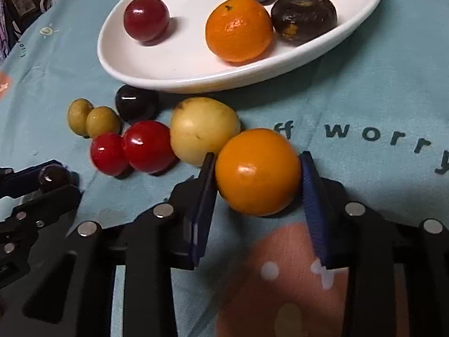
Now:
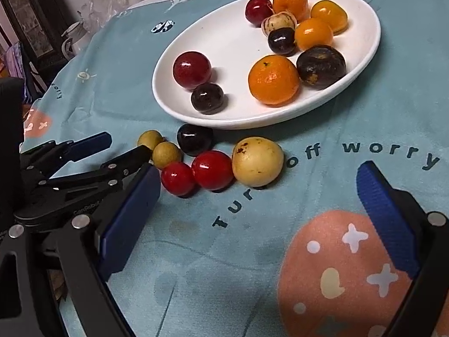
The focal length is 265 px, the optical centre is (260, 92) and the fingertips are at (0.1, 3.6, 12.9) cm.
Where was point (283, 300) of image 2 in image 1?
out of view
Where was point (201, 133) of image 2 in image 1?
[144, 97]
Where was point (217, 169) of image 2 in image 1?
[153, 144]
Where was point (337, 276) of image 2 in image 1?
[299, 316]
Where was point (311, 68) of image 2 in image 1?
[289, 17]
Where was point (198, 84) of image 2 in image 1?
[151, 36]
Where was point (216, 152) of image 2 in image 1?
[154, 122]
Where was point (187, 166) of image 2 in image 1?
[120, 139]
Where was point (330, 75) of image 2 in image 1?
[315, 29]
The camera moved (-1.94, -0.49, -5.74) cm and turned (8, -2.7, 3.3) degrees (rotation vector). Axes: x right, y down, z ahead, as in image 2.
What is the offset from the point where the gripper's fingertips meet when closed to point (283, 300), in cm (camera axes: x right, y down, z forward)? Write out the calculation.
Match in image 1: out of view, so can't triangulate
Depth ≈ 11.9 cm
Right of the camera ≈ 1.3 cm
Down from the camera ≈ 12.1 cm
Offset = (right, down, depth) - fingertips = (1.3, 12.1, 11.9) - (0.1, 3.6, 12.9) = (1.2, 8.5, -1.0) cm
Between the fingers? no
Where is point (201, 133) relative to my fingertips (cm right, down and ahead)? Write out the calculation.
Match in image 1: (144, 97)
Lens distortion: too large to triangulate
Depth ≈ 22.5 cm
Right of the camera = (x - centre x) × depth / focal length = (201 - 260) × 22.5 / 265 = -5.0 cm
Down from the camera = (y - centre y) × depth / focal length = (133 - 92) × 22.5 / 265 = 3.5 cm
Offset = (right, down, depth) - fingertips = (-5.0, 3.5, 22.5) - (0.1, 3.6, 12.9) = (-5.1, -0.1, 9.6) cm
Between the fingers? no
